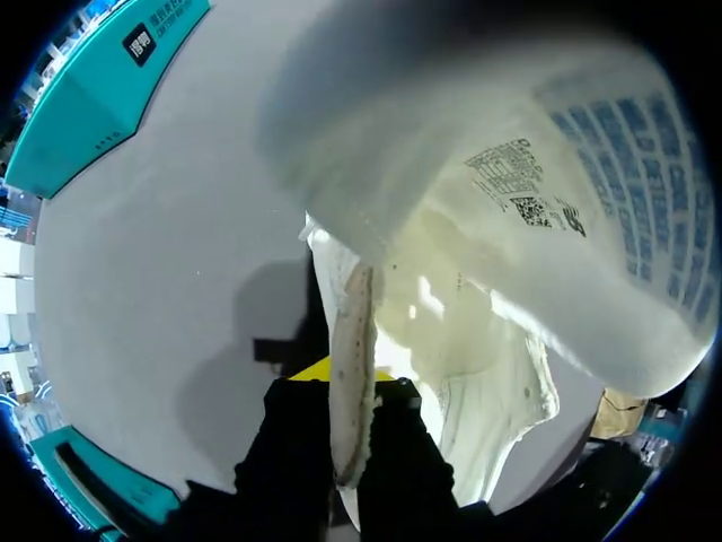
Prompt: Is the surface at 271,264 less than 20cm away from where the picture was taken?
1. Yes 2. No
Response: 1. Yes

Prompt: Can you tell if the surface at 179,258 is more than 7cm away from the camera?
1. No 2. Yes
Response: 2. Yes

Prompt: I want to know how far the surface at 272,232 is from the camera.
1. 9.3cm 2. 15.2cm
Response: 2. 15.2cm

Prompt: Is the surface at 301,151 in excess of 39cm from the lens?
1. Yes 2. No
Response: 2. No

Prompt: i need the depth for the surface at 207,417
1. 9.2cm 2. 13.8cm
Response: 2. 13.8cm

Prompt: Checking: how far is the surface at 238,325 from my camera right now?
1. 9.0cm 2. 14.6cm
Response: 2. 14.6cm

